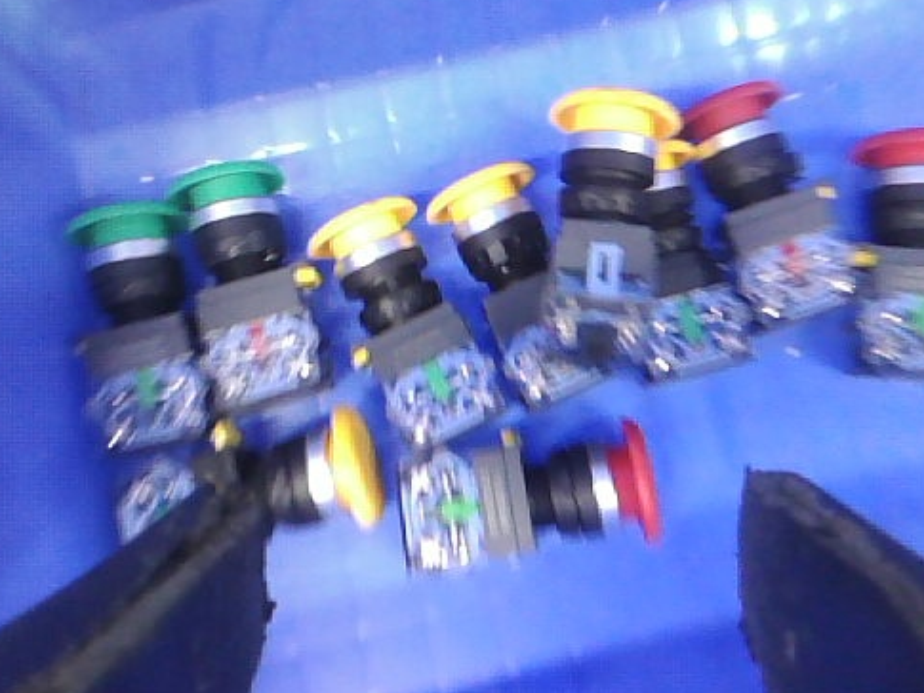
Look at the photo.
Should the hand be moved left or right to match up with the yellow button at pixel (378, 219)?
Left
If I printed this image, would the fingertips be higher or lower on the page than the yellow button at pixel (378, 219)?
Lower
